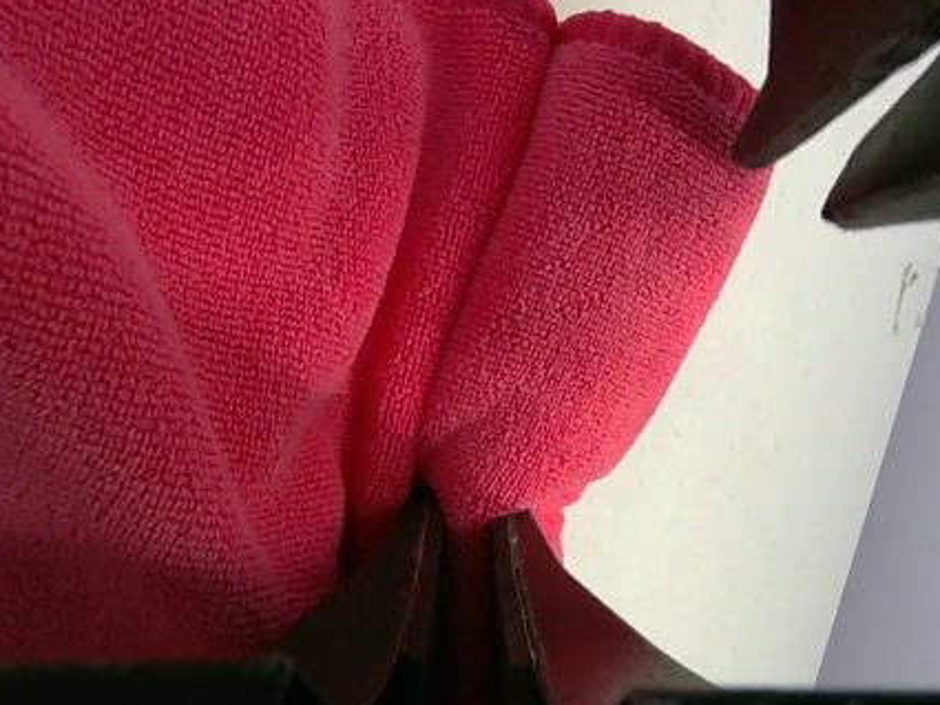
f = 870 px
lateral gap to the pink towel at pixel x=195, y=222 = Left: 3.2 centimetres
